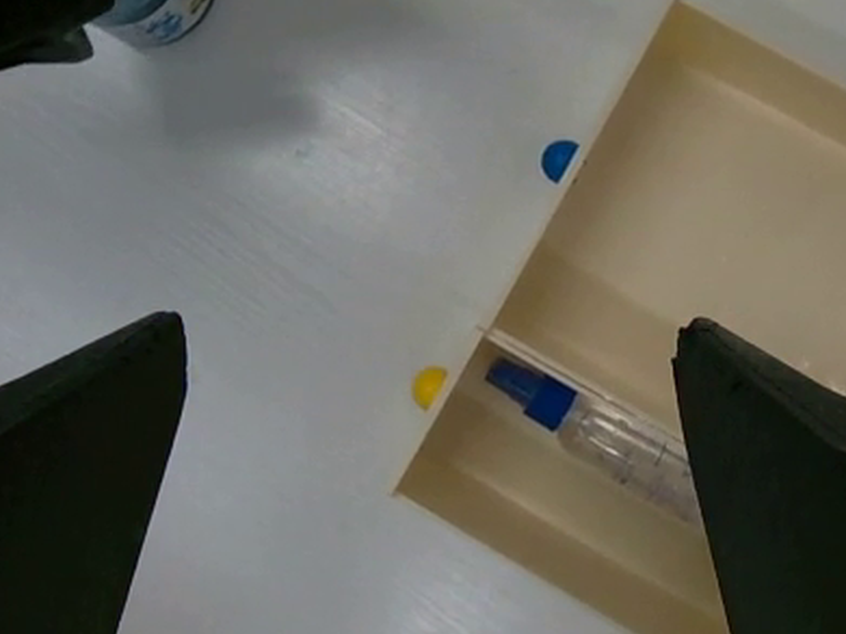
**Which way is the blue-capped pen @ <615, 442> from the gripper, left or right?**
Right

**Report the depth value at the blue-capped pen @ <615, 442>. Give it in centimeters.**
Approximately 37.6 centimeters

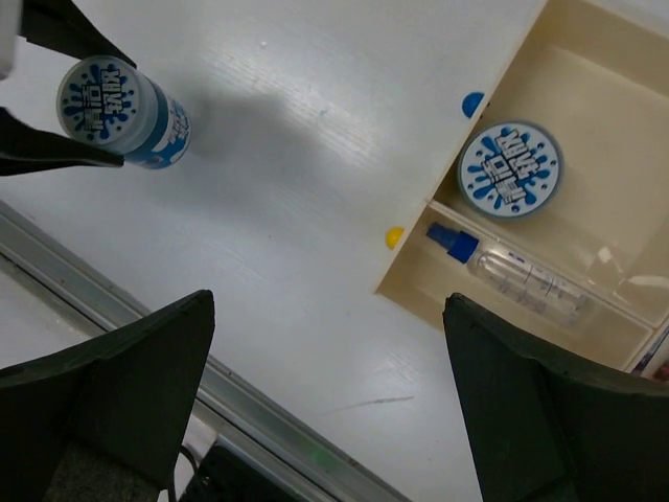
**Which way is the tray @ <596, 74> from the gripper, left or right?**
Right

**Report the depth value at the tray @ <596, 74>. Give it in centimeters.**
Approximately 30.0 centimeters

